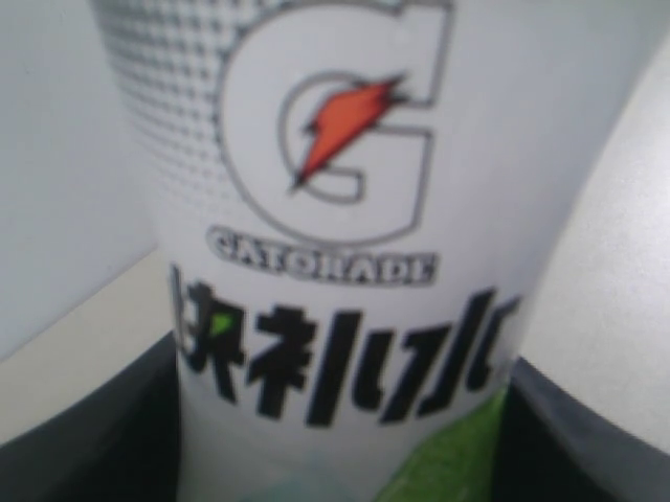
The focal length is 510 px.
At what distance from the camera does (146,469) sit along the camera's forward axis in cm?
8.3

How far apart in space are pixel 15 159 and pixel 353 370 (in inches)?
9.91

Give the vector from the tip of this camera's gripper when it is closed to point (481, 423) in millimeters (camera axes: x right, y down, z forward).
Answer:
(24, 2, -31)

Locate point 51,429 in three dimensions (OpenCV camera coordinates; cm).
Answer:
(-4.0, 2.9, 7.4)

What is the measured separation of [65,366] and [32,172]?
100 mm

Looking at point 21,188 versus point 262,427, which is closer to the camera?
point 262,427

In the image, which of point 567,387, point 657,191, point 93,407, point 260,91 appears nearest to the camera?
point 260,91

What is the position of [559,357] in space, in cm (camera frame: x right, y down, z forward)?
(8.1, 4.6, 18.6)

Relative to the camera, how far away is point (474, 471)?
0.280 ft

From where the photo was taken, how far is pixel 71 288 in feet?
0.96

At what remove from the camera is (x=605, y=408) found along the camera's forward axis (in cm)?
16.6

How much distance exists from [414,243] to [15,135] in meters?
0.26

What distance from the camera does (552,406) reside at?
84 mm

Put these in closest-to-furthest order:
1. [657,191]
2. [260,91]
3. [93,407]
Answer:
[260,91], [93,407], [657,191]

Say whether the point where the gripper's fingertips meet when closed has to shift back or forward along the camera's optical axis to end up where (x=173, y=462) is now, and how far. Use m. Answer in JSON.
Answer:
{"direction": "back", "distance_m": 0.024}

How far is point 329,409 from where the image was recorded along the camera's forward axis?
70 mm

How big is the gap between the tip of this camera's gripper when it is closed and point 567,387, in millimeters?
99

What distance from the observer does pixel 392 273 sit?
0.208ft

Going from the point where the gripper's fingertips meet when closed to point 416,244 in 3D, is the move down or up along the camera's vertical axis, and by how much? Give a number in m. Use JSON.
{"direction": "up", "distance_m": 0.030}

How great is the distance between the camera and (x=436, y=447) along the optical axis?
7.8 cm

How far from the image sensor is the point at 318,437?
0.07m

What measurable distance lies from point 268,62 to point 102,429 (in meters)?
0.06

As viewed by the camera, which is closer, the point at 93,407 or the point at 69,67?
the point at 93,407

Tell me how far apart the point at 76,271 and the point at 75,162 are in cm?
6.1

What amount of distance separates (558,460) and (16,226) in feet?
0.89

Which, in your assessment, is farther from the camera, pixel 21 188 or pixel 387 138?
pixel 21 188

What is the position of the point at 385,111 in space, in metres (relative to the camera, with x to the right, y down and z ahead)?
(0.006, -0.012, 0.055)
